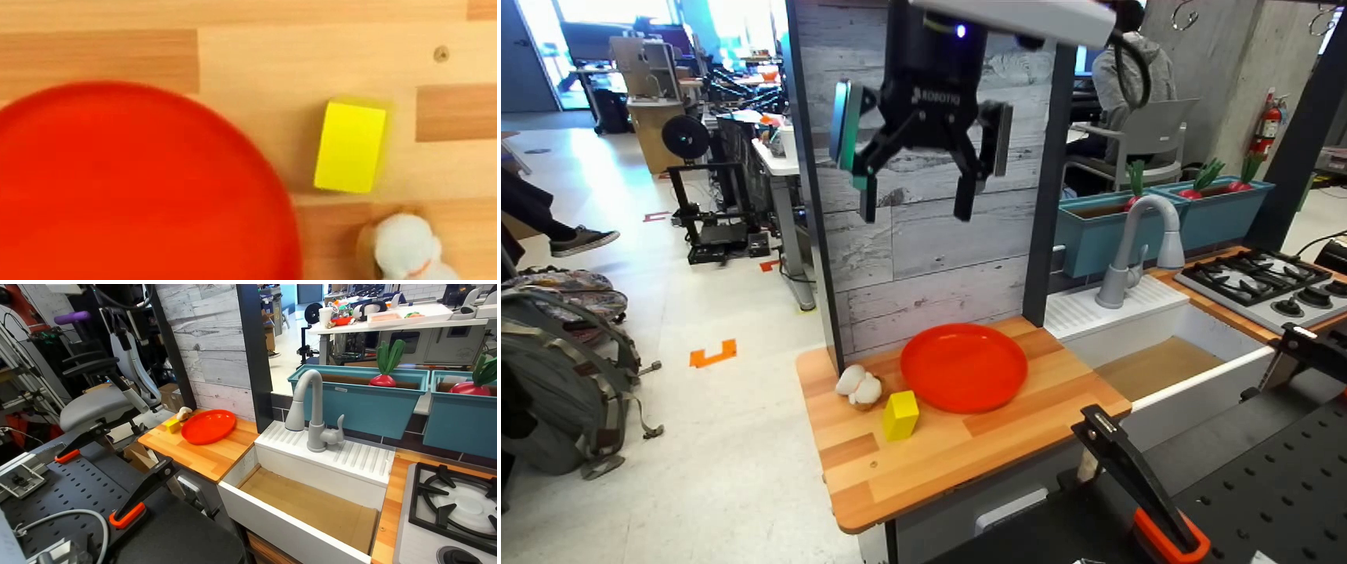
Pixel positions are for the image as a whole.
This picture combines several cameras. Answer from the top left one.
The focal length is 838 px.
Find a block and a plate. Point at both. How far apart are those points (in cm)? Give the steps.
Block: at (352, 148), depth ≈ 40.1 cm
Plate: at (110, 231), depth ≈ 41.9 cm
Gap across the image ≈ 12.7 cm
Depth gap = 41.9 - 40.1 = 1.8 cm
Distance = √(gap across the image² + depth gap²) = √(12.7² + 1.8²) = 12.8 cm
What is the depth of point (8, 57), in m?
0.39
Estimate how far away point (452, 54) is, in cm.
41.6
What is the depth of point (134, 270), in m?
0.43
